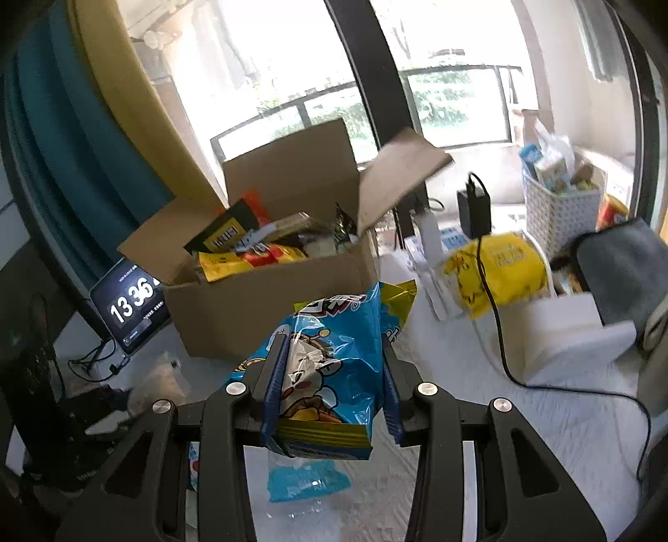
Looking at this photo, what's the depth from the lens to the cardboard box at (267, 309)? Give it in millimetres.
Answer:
264 mm
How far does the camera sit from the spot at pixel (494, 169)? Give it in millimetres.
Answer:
1552 mm
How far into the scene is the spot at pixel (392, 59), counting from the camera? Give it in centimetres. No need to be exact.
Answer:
29 cm
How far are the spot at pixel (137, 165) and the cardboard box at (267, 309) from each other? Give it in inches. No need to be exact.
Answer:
15 in
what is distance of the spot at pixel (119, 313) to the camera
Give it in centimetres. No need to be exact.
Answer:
42 cm
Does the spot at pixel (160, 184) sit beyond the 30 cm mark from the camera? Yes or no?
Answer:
Yes
